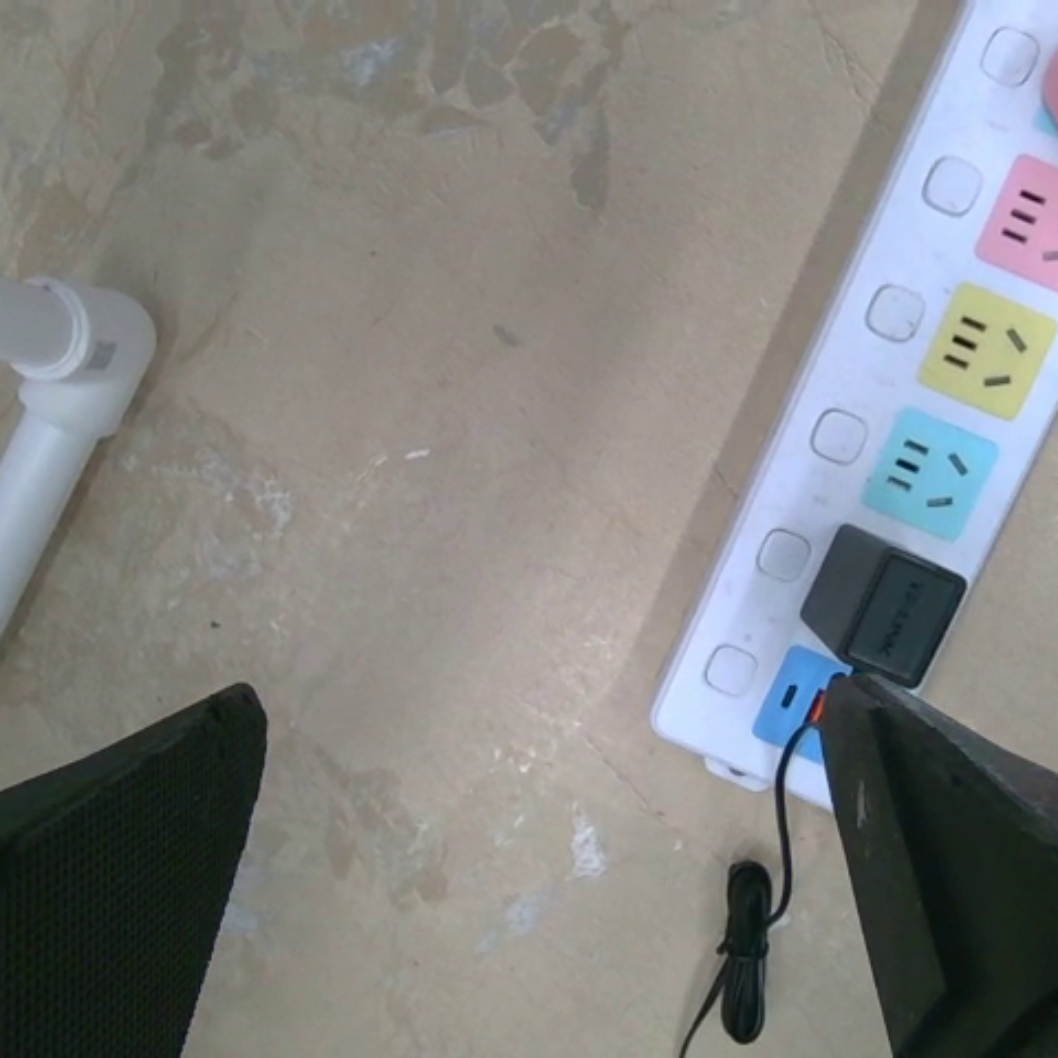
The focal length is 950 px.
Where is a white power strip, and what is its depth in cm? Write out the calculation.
Location: (992, 258)
Edges: (817, 343), (1040, 444)
Size in pixels = sqrt((1040 - 817)^2 + (444 - 343)^2) = 245 px
Physical size: about 7.7 cm
Distance from the camera = focal length * physical size / size in pixels = 950 * 7.7 / 245 = 29.9 cm
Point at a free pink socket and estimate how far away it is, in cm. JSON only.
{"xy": [1043, 232], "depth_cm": 29.0}
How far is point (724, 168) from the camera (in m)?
0.326
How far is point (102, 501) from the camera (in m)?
0.359
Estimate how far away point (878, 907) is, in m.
0.123
